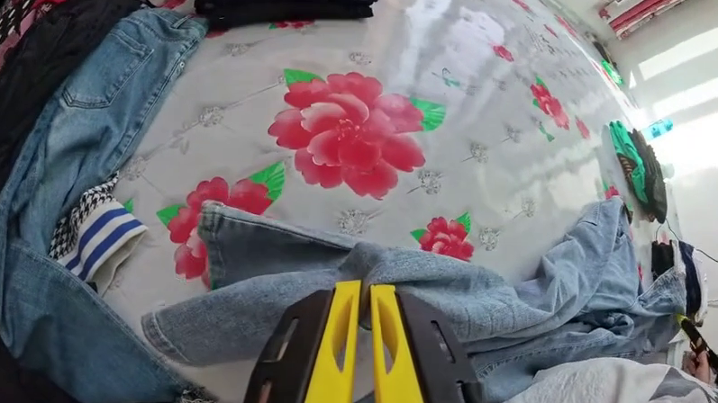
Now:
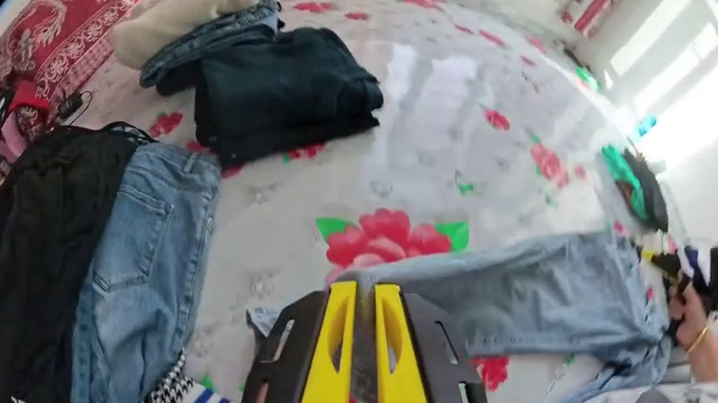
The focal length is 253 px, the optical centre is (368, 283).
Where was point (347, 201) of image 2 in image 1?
[320, 62]
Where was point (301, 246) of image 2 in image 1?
[261, 88]
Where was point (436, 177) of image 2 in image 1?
[421, 66]
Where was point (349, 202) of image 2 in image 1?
[322, 63]
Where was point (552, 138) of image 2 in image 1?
[558, 88]
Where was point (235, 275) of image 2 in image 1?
[189, 107]
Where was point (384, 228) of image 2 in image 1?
[352, 87]
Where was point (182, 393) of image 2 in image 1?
[98, 205]
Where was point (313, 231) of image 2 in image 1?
[278, 77]
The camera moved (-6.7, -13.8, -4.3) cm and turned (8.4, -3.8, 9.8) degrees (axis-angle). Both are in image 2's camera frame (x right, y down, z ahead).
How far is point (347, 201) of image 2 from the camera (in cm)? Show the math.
Same point in image 1: (320, 62)
Lens distortion: too large to triangulate
Estimated depth ≈ 37.1 cm
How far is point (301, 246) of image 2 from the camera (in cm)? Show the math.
Same point in image 1: (261, 88)
Lens distortion: too large to triangulate
Estimated depth ≈ 34.1 cm
